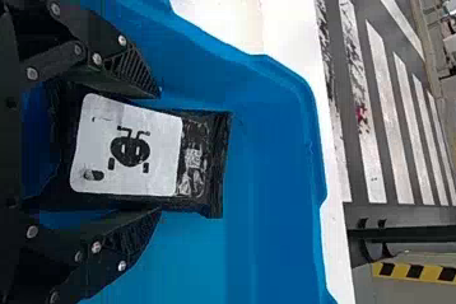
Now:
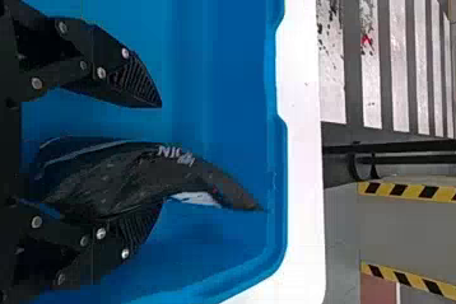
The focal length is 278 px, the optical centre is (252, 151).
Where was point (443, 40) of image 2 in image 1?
[431, 112]
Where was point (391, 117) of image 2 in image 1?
[395, 191]
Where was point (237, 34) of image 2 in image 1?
[283, 210]
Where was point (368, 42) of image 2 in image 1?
[364, 122]
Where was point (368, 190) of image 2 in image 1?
[383, 272]
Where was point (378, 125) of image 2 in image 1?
[383, 199]
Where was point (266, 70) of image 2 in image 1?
[314, 248]
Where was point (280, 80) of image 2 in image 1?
hidden
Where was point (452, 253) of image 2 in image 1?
out of view
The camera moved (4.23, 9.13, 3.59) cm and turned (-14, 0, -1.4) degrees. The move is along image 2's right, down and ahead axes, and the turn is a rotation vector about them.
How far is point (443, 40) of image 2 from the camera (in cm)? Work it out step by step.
Same point in image 1: (431, 112)
Lens distortion: small
Without the rotation = (431, 112) rotated by (14, 0, 1.4) degrees = (445, 44)
Shift in y = 44 - 40 = 4 px, too small to triangulate
Depth by eye ≈ 462.2 cm
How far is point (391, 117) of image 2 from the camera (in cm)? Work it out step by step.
Same point in image 1: (395, 191)
Lens distortion: small
Without the rotation = (395, 191) rotated by (14, 0, 1.4) degrees = (394, 126)
Shift in y = 126 - 117 = 9 px, too small to triangulate
Depth by eye ≈ 279.6 cm
